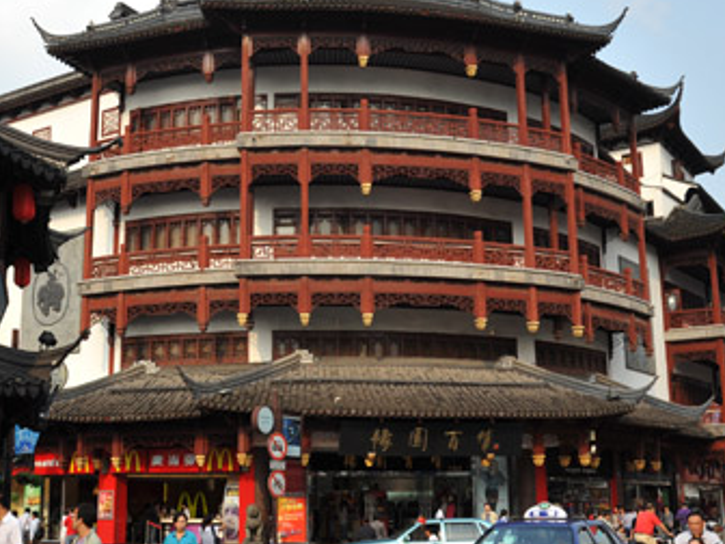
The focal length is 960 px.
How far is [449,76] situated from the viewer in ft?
111

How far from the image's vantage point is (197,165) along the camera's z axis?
3073 centimetres

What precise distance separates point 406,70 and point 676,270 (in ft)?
55.9

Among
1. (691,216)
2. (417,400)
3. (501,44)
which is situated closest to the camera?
(417,400)

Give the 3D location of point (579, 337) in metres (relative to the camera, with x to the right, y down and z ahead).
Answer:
(7.47, 2.27, 33.90)

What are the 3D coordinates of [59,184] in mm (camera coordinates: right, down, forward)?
(-4670, -1347, 14564)

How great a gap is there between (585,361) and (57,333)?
61.5ft

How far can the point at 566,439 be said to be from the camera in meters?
29.9

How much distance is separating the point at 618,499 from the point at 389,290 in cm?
1188

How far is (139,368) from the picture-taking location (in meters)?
30.8

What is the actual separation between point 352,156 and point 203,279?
601 cm

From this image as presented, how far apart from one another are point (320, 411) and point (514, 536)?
1393cm

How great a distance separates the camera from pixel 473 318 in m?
31.9

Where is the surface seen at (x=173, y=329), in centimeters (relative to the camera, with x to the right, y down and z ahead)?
(-621, 188, 3136)

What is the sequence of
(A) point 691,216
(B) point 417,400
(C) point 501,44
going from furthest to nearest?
1. (A) point 691,216
2. (C) point 501,44
3. (B) point 417,400

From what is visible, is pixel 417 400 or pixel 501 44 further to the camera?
pixel 501 44

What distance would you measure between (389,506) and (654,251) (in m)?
17.8

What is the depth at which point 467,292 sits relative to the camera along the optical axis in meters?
29.9

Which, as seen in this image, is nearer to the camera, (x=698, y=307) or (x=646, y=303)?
(x=646, y=303)

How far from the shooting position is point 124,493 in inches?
1190

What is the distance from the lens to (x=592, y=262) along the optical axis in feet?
120

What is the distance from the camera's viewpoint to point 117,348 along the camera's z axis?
105 ft
